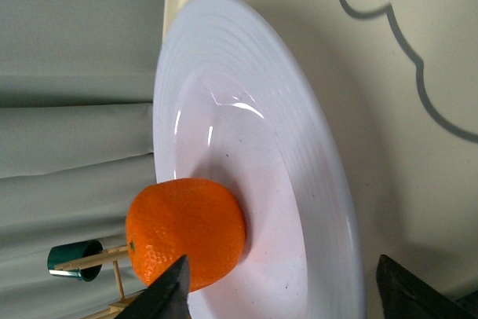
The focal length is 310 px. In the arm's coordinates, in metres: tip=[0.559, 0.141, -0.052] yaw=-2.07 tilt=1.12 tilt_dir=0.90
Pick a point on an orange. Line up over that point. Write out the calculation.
Orange: pixel (191, 216)
Spot straight below the gripper: (305, 254)
Gap right in the picture ≈ -0.082 m
Gap up in the picture ≈ -0.019 m (measured parallel to the ground, though from here the point appears above the landing spot)
Picture right, in the arm's axes = (cos(yaw), sin(yaw)) = (cos(-2.07), sin(-2.07)) = (-0.479, -0.878)
Picture up, in the arm's axes = (-sin(yaw), cos(yaw)) = (0.878, -0.479)
Move = gap right * picture right + gap up * picture up = -0.082 * (-0.479, -0.878) + (-0.019) * (0.878, -0.479) = (0.023, 0.081) m
Goal = tip + move = (0.559, 0.141) + (0.023, 0.081) = (0.582, 0.222) m
Length of the move = sqrt(0.023^2 + 0.081^2) = 0.084 m
Lined up to begin with (within 0.02 m)? 0.084 >= 0.02, so no
